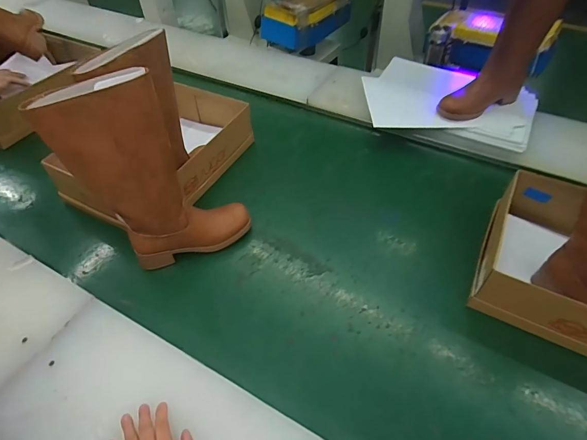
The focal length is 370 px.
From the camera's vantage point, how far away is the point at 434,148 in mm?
1062

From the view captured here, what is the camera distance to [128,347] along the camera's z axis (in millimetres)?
647

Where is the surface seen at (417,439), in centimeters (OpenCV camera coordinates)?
(20.0, 35.4, 60.2)

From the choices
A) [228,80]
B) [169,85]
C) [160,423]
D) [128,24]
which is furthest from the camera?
[128,24]

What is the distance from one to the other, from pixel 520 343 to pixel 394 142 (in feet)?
2.048

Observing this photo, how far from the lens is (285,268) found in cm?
81.8

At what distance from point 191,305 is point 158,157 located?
0.302m

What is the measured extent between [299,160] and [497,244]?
54.8 cm

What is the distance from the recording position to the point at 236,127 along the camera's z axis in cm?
101.0

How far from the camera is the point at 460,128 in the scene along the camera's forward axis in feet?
3.486

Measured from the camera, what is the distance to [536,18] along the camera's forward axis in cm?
99.0

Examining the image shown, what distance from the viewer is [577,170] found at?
1.109m

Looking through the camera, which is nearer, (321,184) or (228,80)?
(321,184)

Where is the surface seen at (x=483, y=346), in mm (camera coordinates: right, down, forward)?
(364, 243, 718)

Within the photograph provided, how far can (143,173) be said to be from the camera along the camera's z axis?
667mm

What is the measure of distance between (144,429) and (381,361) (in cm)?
40.1

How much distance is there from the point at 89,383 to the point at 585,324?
2.728 ft

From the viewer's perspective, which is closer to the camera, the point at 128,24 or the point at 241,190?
the point at 241,190

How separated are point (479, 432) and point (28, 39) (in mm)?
1490

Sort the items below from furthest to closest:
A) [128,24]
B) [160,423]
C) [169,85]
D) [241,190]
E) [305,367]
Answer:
1. [128,24]
2. [241,190]
3. [169,85]
4. [305,367]
5. [160,423]

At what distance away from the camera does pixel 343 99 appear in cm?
121.6

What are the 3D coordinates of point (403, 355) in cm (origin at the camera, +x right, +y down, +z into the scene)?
(20.1, 24.7, 68.1)

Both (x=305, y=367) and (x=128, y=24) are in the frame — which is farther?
(x=128, y=24)
